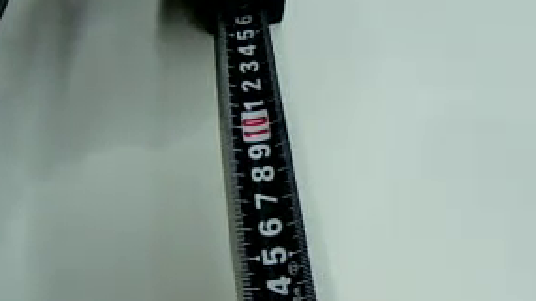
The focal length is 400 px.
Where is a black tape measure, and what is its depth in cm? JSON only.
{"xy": [277, 286], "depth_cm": 12.2}
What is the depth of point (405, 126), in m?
0.157
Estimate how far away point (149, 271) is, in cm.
14.2
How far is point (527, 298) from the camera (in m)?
0.130
